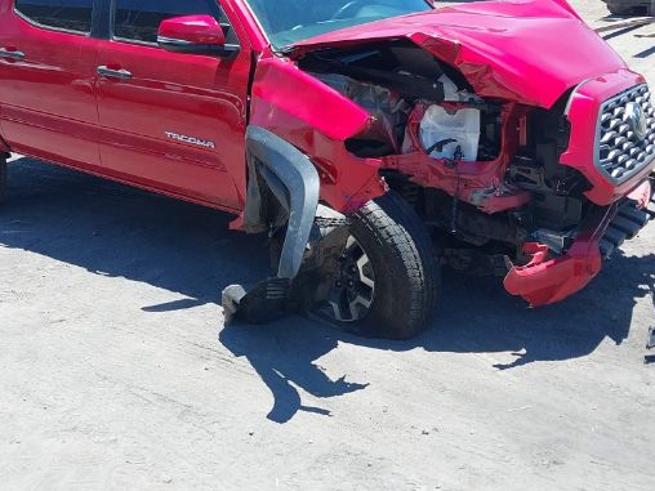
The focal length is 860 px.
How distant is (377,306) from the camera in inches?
168

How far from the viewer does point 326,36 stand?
4.35m

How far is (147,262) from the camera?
5423mm

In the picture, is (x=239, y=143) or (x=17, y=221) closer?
(x=239, y=143)

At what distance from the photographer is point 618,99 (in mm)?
4215

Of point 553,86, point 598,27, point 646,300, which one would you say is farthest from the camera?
point 598,27

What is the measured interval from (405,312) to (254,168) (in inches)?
40.2

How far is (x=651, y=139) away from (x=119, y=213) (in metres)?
3.74

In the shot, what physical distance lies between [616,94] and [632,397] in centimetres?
141

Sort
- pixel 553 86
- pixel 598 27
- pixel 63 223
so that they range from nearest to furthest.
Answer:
pixel 553 86 < pixel 63 223 < pixel 598 27

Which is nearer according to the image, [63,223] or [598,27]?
[63,223]

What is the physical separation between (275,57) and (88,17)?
1546 millimetres

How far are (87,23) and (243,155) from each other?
1.52 m

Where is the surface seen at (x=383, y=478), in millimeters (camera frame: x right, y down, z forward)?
(205, 865, 3287)

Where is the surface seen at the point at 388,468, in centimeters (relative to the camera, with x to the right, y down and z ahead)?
(23, 84, 335)

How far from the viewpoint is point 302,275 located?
4.30 m

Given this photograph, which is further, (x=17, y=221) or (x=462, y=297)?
(x=17, y=221)

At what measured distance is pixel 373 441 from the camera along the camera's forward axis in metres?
3.52

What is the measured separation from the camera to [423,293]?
163 inches

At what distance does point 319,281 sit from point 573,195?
131 cm

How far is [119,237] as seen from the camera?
5878 millimetres

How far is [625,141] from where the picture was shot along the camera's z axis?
13.9ft

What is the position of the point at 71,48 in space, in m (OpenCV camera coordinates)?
(-1.60, -1.24, 5.25)
